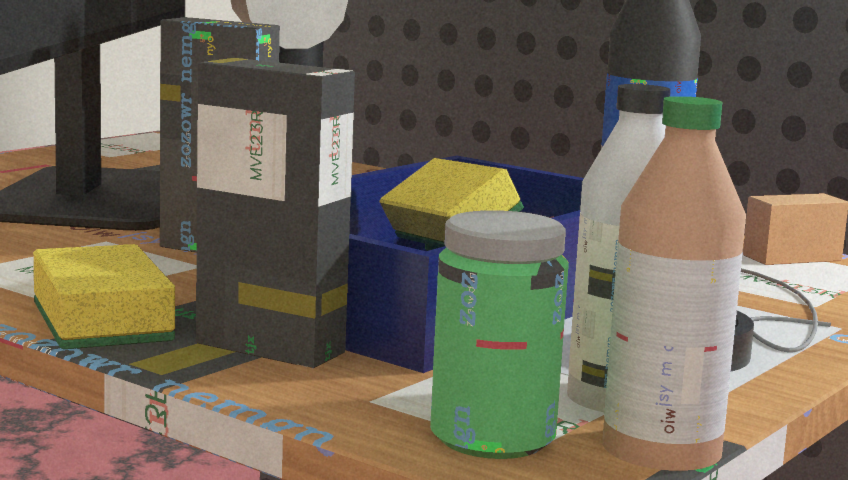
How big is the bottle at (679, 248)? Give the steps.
True size: about 19.6 cm
Endpoints: (659, 468), (694, 97)
Apparent size = sqrt((694 - 659)^2 + (468 - 97)^2) = 373 px
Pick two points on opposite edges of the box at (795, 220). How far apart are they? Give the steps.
True size: about 5.8 cm
Endpoints: (795, 195), (795, 263)
Apparent size = 263 - 195 = 68 px
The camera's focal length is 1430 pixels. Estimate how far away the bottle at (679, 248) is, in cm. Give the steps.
Depth = focal length * true size / apparent size = 1430 * 19.6 / 373 = 75.1 cm
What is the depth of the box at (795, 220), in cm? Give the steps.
Depth = focal length * true size / apparent size = 1430 * 5.8 / 68 = 122.0 cm
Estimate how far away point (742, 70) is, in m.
1.472
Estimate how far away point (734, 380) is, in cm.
90.5
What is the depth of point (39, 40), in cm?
113.7
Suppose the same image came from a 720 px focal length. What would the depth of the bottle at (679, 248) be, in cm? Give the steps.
Depth = focal length * true size / apparent size = 720 * 19.6 / 373 = 37.8 cm
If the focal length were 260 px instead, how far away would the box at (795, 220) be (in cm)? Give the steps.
Depth = focal length * true size / apparent size = 260 * 5.8 / 68 = 22.2 cm
